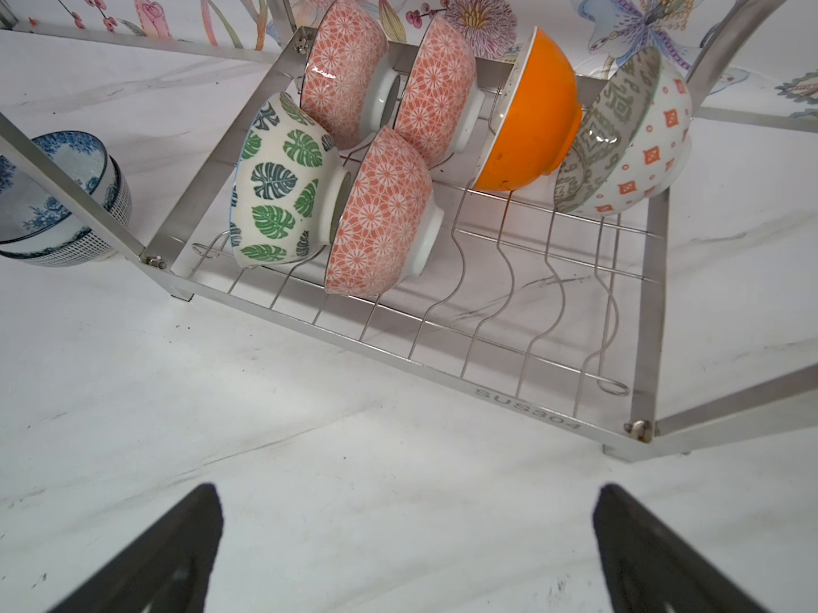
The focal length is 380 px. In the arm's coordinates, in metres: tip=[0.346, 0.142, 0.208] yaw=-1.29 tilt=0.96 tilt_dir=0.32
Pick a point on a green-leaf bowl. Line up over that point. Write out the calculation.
Green-leaf bowl: pixel (280, 188)
Where the gripper would land: (422, 512)
Error right in the image ≈ -0.083 m
Error up in the image ≈ 0.163 m
Image right, in the arm's axes = (cos(yaw), sin(yaw)) = (cos(-1.29), sin(-1.29)) = (0.277, -0.961)
Image up, in the arm's axes = (-sin(yaw), cos(yaw)) = (0.961, 0.277)
Move = error right · image right + error up · image up = -0.083 · (0.277, -0.961) + 0.163 · (0.961, 0.277) = (0.134, 0.125) m
Target = tip + move = (0.346, 0.142) + (0.134, 0.125) = (0.480, 0.267) m
Length of the move = √(0.134² + 0.125²) = 0.183 m
Lined up before moving (within 0.02 m)? 0.183 ≥ 0.02, so no
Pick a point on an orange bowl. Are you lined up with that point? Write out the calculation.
Orange bowl: pixel (528, 117)
Where the gripper would land: (422, 512)
Error right in the image ≈ 0.076 m
Error up in the image ≈ 0.217 m
Image right, in the arm's axes = (cos(yaw), sin(yaw)) = (cos(-1.29), sin(-1.29)) = (0.277, -0.961)
Image up, in the arm's axes = (-sin(yaw), cos(yaw)) = (0.961, 0.277)
Move = error right · image right + error up · image up = 0.076 · (0.277, -0.961) + 0.217 · (0.961, 0.277) = (0.230, -0.013) m
Target = tip + move = (0.346, 0.142) + (0.230, -0.013) = (0.576, 0.129) m
Length of the move = √(0.230² + (-0.013)²) = 0.230 m
Lined up (within 0.02 m)? 0.230 ≥ 0.02, so no
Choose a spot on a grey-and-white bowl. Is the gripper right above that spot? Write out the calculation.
Grey-and-white bowl: pixel (635, 142)
Where the gripper would land: (422, 512)
Error right in the image ≈ 0.137 m
Error up in the image ≈ 0.189 m
Image right, in the arm's axes = (cos(yaw), sin(yaw)) = (cos(-1.29), sin(-1.29)) = (0.277, -0.961)
Image up, in the arm's axes = (-sin(yaw), cos(yaw)) = (0.961, 0.277)
Move = error right · image right + error up · image up = 0.137 · (0.277, -0.961) + 0.189 · (0.961, 0.277) = (0.220, -0.079) m
Target = tip + move = (0.346, 0.142) + (0.220, -0.079) = (0.566, 0.063) m
Length of the move = √(0.220² + (-0.079)²) = 0.234 m
Lined up (within 0.02 m)? 0.234 ≥ 0.02, so no
